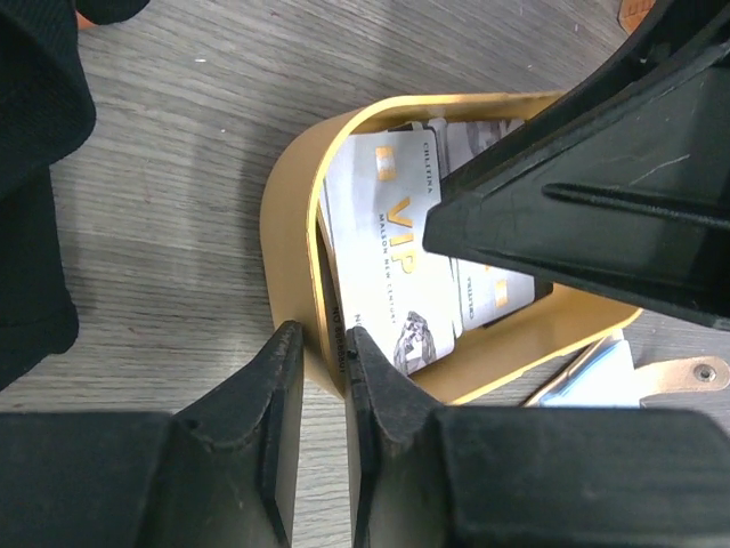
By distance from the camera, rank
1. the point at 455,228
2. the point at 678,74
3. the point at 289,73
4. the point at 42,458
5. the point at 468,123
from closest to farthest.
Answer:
the point at 42,458, the point at 678,74, the point at 455,228, the point at 289,73, the point at 468,123

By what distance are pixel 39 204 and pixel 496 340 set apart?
163 millimetres

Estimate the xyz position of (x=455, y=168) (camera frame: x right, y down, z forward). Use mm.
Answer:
(34, -40, 188)

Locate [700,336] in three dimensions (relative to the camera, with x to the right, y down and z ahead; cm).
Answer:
(24.5, 4.6, 37.6)

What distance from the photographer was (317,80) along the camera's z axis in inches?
6.86

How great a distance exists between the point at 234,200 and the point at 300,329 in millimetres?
52

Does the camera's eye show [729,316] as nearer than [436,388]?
Yes

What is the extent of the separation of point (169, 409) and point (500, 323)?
0.445 ft

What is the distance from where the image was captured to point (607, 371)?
0.29 m

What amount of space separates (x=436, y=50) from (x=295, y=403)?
15.8cm

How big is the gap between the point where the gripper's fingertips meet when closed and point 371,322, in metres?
0.02

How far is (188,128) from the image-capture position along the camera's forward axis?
0.491 ft

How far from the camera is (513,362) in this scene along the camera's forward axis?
185 millimetres

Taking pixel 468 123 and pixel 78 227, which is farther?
pixel 468 123

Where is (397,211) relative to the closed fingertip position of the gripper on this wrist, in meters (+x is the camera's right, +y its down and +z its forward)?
(0.024, -0.040, 0.023)

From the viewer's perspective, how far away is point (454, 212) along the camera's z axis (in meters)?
0.14

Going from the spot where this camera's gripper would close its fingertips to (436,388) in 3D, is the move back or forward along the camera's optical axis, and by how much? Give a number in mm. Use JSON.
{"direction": "forward", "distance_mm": 25}

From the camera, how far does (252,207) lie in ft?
0.54

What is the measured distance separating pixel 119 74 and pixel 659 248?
6.16 inches

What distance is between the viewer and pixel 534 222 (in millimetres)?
139

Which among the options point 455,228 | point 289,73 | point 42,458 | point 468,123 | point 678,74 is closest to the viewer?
point 42,458

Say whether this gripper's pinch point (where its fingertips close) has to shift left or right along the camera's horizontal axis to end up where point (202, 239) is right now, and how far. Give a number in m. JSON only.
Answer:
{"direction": "left", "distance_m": 0.039}

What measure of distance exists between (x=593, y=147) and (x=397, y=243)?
67 millimetres

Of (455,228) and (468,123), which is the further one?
(468,123)

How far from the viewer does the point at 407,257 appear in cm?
17.6

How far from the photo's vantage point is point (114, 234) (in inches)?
5.52

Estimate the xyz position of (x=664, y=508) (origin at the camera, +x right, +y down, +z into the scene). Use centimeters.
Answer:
(1.9, 1.5, 3.2)
